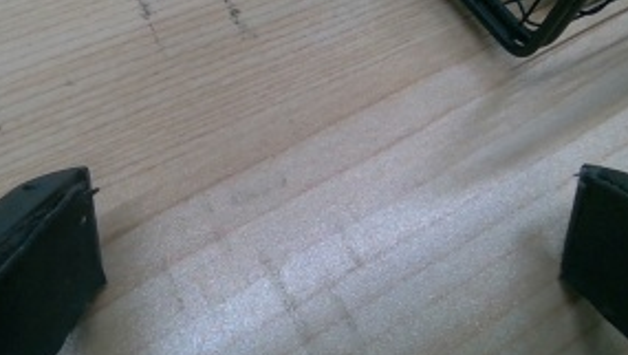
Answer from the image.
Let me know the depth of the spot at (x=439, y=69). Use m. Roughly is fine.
around 0.12m

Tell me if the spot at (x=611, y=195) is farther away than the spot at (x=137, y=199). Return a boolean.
false

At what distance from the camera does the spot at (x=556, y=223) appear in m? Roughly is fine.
around 0.11m

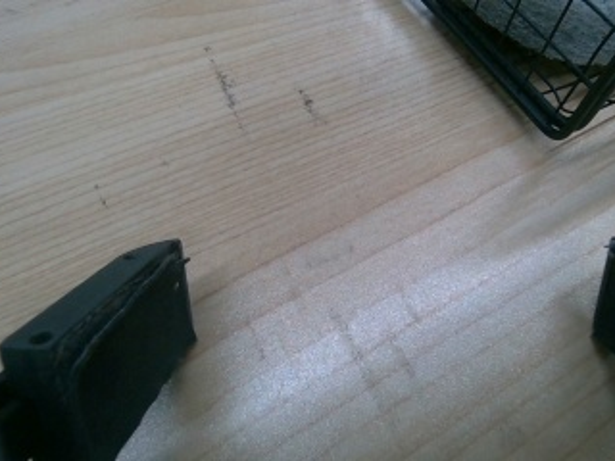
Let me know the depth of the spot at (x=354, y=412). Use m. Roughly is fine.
around 0.09m

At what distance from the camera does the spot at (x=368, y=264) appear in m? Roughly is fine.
around 0.10m

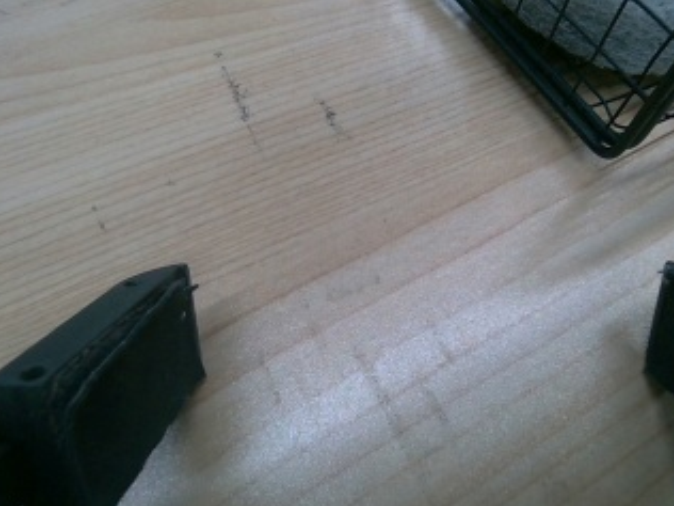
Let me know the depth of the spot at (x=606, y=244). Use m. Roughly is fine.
around 0.10m

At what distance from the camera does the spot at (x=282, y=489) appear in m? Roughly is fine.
around 0.09m

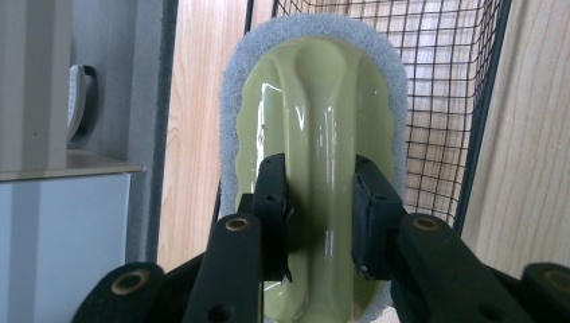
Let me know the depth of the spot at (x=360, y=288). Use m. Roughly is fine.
around 0.09m

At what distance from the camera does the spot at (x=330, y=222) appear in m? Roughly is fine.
around 0.09m

